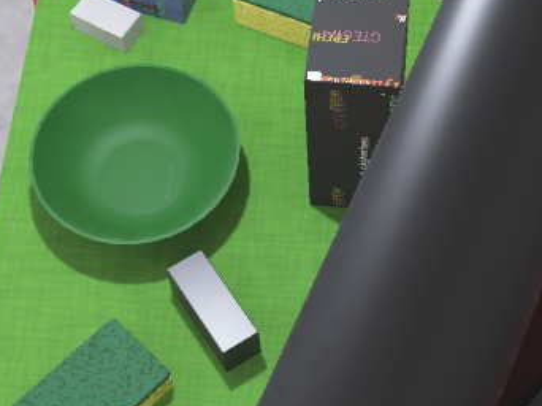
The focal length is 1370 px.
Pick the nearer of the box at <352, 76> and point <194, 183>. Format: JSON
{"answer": "box at <352, 76>"}
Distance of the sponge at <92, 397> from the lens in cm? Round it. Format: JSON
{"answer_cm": 97}
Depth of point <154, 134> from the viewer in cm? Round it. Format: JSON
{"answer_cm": 110}
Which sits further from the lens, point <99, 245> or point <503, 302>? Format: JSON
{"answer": "point <99, 245>"}
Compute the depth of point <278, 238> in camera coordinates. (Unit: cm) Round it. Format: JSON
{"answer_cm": 106}
